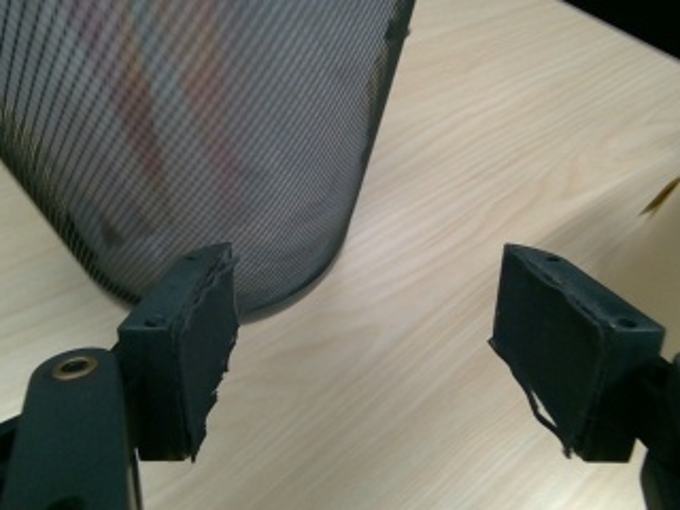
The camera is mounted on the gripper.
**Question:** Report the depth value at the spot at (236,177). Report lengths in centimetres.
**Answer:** 18.9

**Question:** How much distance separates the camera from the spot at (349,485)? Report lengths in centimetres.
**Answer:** 23.2

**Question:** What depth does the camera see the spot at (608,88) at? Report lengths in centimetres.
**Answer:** 48.4

